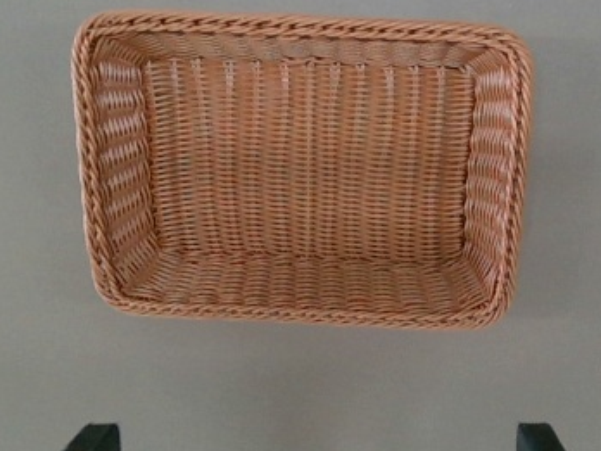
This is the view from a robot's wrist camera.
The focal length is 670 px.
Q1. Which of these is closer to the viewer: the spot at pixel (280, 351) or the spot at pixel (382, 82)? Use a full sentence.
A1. In the comparison between the spot at pixel (280, 351) and the spot at pixel (382, 82), the closer to the camera is the spot at pixel (382, 82).

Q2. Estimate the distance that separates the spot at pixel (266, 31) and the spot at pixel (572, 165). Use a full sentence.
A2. The 3D distance between the spot at pixel (266, 31) and the spot at pixel (572, 165) comes to 27.4 cm.

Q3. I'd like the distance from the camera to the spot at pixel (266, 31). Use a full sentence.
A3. From the lens, the spot at pixel (266, 31) is about 47.7 cm away.

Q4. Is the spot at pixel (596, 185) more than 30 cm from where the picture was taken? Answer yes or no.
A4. yes

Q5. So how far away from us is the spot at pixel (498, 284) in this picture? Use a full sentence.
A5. The estimated depth of the spot at pixel (498, 284) from the camera is 51.5 cm.

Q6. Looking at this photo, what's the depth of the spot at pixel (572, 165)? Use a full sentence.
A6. The spot at pixel (572, 165) is at a depth of 54.0 cm.

